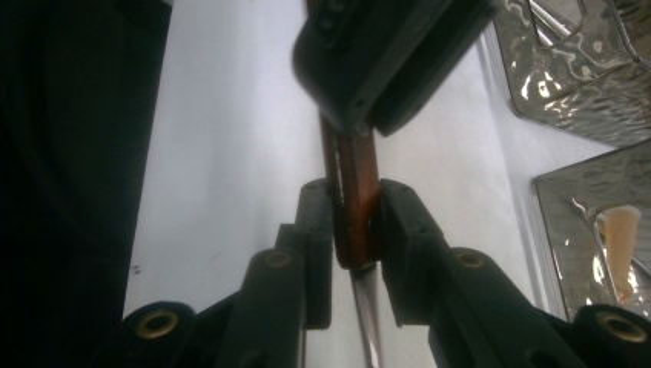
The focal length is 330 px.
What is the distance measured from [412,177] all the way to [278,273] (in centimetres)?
13.9

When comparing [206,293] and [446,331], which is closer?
[446,331]

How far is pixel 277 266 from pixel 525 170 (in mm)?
237

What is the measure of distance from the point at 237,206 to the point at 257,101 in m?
0.05

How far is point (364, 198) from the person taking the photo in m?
0.08

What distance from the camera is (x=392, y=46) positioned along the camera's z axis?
6.3cm

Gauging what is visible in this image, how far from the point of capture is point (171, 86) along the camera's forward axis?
0.14 meters

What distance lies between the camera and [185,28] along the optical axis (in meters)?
0.15

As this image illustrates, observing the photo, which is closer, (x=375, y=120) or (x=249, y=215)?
(x=375, y=120)

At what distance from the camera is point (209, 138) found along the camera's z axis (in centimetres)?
14.0

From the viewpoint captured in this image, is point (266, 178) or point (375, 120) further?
point (266, 178)

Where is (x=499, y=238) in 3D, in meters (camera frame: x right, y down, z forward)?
(0.109, 0.033, 0.207)

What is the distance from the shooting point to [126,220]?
0.392 ft

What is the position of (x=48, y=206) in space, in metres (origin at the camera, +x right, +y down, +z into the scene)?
(-0.095, 0.007, 0.113)

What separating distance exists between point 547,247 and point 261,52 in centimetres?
22.2

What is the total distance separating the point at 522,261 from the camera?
0.690 feet

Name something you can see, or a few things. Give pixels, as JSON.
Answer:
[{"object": "metal shaft", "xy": [369, 322]}]

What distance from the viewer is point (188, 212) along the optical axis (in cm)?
12.7
